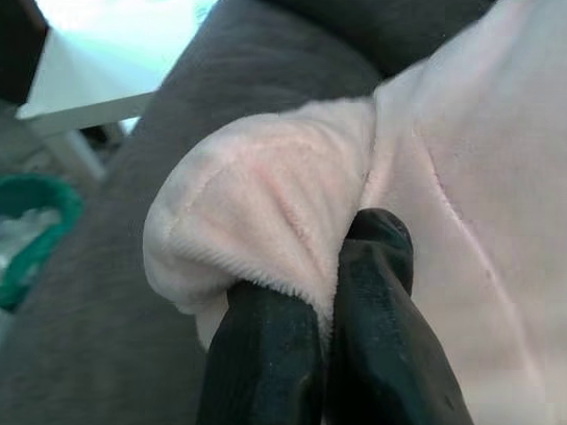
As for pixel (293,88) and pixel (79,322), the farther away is pixel (293,88).
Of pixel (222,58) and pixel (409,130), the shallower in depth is pixel (409,130).
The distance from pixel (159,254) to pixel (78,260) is 0.235 meters.
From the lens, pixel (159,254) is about 0.074 meters away.
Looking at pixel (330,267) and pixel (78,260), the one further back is pixel (78,260).
